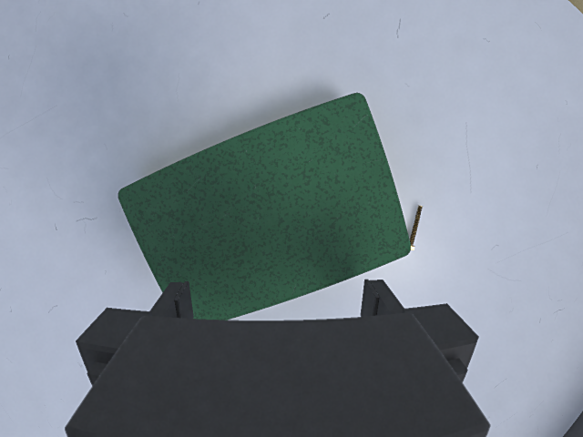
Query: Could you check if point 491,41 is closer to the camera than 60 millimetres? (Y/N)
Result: N
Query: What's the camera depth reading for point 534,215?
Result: 156 millimetres
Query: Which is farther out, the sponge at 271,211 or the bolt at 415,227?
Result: the bolt
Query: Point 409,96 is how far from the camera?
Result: 138 millimetres
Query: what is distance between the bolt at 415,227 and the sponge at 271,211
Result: 78 millimetres
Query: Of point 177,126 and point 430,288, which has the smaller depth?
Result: point 177,126
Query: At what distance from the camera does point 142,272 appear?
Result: 151 millimetres
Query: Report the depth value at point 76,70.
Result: 124 millimetres
